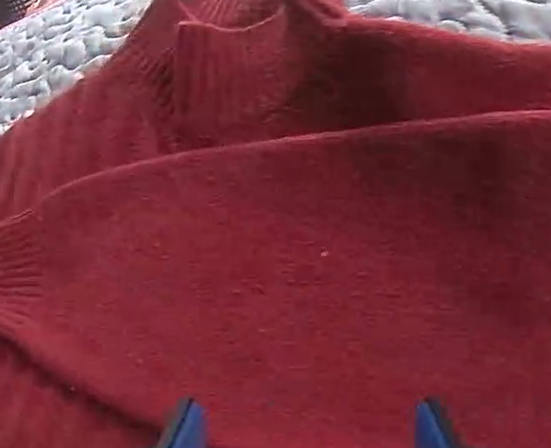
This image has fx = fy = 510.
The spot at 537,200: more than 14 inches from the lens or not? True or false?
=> false
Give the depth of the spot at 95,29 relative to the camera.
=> About 13.5 inches.
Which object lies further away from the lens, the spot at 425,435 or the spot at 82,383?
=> My answer is the spot at 82,383.
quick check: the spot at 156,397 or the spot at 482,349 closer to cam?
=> The spot at 482,349, it seems.
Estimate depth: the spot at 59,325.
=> I'd say 9.9 inches.
